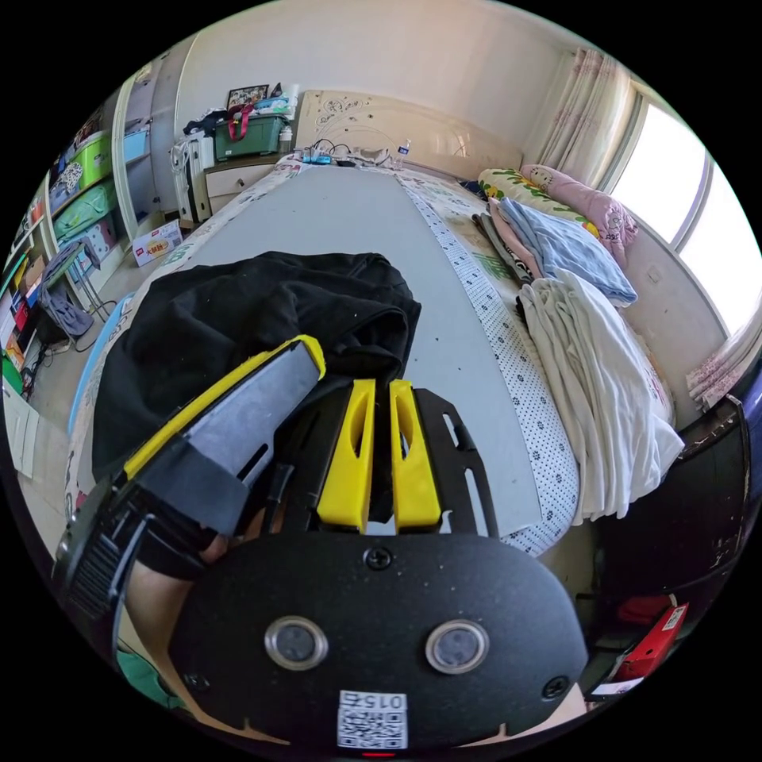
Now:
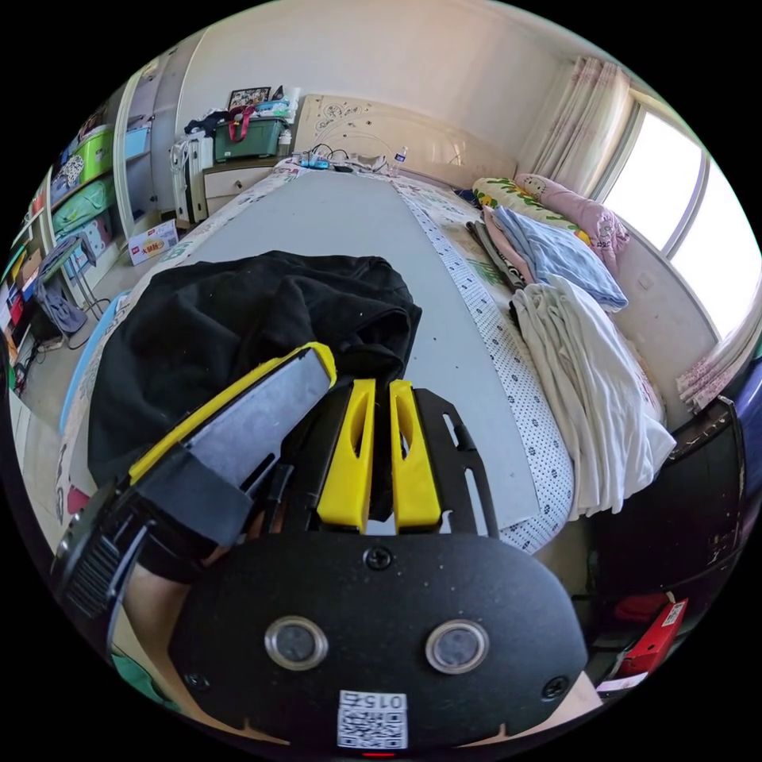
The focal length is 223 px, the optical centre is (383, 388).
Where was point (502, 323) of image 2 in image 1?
[509, 320]
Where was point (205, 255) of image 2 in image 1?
[204, 258]
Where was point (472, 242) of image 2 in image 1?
[478, 235]
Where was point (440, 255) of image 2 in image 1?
[444, 249]
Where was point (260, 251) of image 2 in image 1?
[257, 252]
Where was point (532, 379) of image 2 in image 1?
[538, 379]
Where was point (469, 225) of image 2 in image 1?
[475, 218]
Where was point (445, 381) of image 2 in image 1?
[447, 383]
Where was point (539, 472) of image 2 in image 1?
[543, 477]
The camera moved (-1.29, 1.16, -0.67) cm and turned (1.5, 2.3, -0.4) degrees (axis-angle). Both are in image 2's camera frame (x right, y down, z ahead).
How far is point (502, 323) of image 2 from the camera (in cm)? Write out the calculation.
Same point in image 1: (509, 320)
Lens distortion: too large to triangulate
Estimated depth ≈ 46.9 cm
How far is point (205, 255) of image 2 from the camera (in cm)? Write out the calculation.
Same point in image 1: (204, 258)
Lens distortion: too large to triangulate
Estimated depth ≈ 35.0 cm
